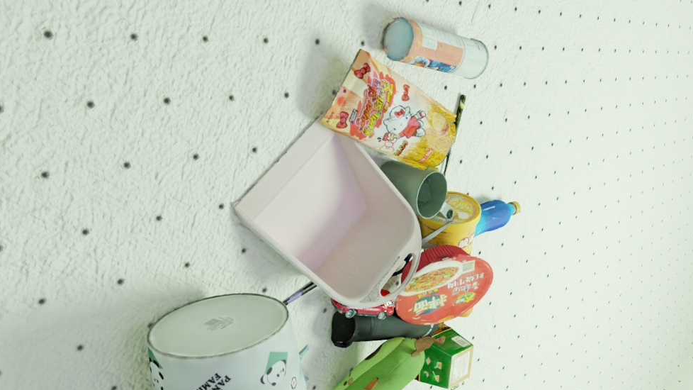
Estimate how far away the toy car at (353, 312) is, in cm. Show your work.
Edge pixels: (337, 311), (395, 302)
Physical size parallel to the image plane ~ 10.1 cm
Size in pixels = sqrt((395 - 337)**2 + (311 - 302)**2) = 59 px
Focal length ~ 650 px
Depth = focal length * physical size / size in pixels = 650 * 10.1 / 59 = 111.3 cm
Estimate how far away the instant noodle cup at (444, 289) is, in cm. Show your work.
Edge pixels: (462, 248), (419, 325)
Physical size parallel to the image plane ~ 16.2 cm
Size in pixels = sqrt((462 - 419)**2 + (325 - 248)**2) = 88 px
Depth = focal length * physical size / size in pixels = 650 * 16.2 / 88 = 119.7 cm
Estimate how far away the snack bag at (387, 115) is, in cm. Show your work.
Edge pixels: (340, 86), (450, 148)
Physical size parallel to the image plane ~ 19.8 cm
Size in pixels = sqrt((450 - 340)**2 + (148 - 86)**2) = 126 px
Depth = focal length * physical size / size in pixels = 650 * 19.8 / 126 = 102.1 cm
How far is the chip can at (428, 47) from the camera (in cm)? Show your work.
Edge pixels: (382, 33), (487, 65)
Physical size parallel to the image plane ~ 18.7 cm
Size in pixels = sqrt((487 - 382)**2 + (65 - 33)**2) = 110 px
Depth = focal length * physical size / size in pixels = 650 * 18.7 / 110 = 110.5 cm
